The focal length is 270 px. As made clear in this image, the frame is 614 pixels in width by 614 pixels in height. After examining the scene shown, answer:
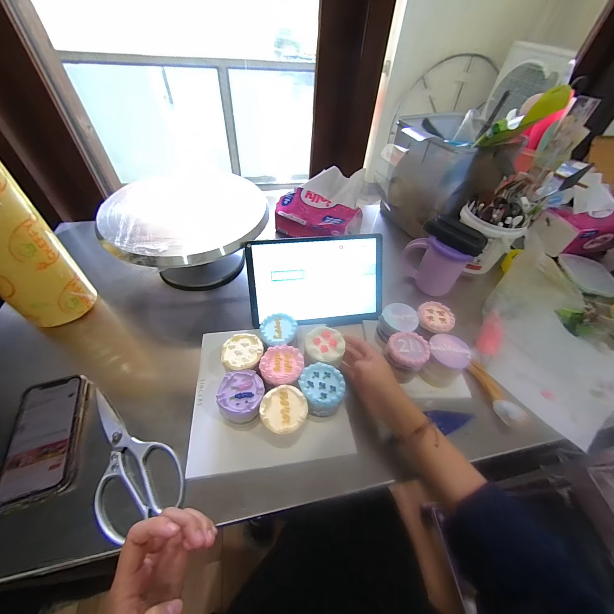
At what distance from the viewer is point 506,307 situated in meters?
0.503

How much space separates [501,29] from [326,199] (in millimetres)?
2237

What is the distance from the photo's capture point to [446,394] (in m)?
0.422

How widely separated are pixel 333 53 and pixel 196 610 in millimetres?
1499

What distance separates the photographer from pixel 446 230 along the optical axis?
1.630ft

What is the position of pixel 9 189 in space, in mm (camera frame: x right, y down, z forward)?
(-386, -153, 350)

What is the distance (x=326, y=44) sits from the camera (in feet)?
2.056

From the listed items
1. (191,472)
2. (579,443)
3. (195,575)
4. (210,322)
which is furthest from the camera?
(195,575)

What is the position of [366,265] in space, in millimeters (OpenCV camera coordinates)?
(109, -76, 493)

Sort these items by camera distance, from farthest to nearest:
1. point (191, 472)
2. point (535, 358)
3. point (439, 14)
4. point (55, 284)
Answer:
point (439, 14) → point (535, 358) → point (55, 284) → point (191, 472)

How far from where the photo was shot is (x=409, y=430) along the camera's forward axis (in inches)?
12.36

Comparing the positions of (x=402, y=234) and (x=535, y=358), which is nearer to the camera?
(x=535, y=358)

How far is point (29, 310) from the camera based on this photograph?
1.405 feet

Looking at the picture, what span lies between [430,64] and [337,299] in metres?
2.223

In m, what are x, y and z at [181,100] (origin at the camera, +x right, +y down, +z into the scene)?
(-0.846, -1.396, 1.823)

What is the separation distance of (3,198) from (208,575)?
3.404 ft

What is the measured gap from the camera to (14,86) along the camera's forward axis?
61.1 cm

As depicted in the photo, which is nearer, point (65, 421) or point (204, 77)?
point (65, 421)

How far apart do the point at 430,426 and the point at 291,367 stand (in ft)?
0.592

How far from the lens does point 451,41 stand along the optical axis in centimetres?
173.5

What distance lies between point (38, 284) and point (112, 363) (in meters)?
0.160

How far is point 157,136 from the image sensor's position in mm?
1932

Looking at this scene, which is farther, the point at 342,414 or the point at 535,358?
the point at 535,358
